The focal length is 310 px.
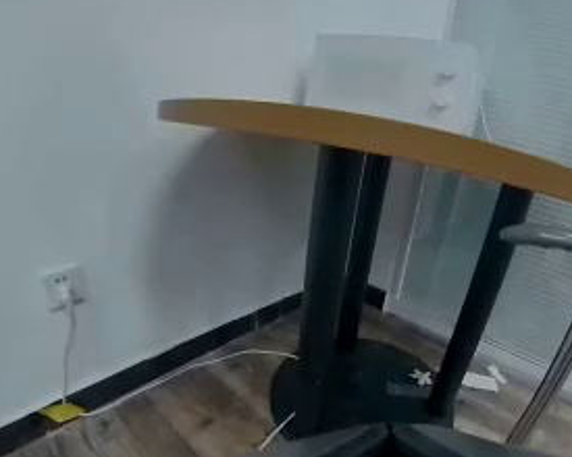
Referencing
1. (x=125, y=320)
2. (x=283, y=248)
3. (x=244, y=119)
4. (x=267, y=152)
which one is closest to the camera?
(x=244, y=119)

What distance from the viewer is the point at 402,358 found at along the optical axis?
1006 millimetres

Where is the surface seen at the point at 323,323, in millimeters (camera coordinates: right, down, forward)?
(65, 178, 575)

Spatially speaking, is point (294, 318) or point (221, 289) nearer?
point (221, 289)

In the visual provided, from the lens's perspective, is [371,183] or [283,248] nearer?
[371,183]

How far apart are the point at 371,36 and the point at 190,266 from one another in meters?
0.80

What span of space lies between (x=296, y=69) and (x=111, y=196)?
25.52 inches

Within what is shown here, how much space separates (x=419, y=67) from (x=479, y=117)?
42.9 cm

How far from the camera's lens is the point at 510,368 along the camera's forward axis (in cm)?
91.9

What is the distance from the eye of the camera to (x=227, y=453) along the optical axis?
0.67m

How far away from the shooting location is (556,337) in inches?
31.76

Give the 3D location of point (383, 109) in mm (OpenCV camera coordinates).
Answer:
(239, -322, 787)

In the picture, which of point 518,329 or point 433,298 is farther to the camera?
point 433,298

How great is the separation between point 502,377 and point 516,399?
12.3 centimetres

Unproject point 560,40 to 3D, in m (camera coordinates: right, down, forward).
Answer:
(0.821, -0.677, 0.708)

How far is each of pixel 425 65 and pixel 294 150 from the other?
1.711 feet

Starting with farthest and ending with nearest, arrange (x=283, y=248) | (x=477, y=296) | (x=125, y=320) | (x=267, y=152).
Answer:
(x=283, y=248), (x=267, y=152), (x=125, y=320), (x=477, y=296)

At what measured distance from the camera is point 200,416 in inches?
30.88

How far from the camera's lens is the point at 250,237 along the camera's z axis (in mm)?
1076

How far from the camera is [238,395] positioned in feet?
2.82

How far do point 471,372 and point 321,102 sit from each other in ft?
3.45

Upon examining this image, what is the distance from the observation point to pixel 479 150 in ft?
0.57

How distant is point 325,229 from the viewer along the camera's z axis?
53.4 centimetres
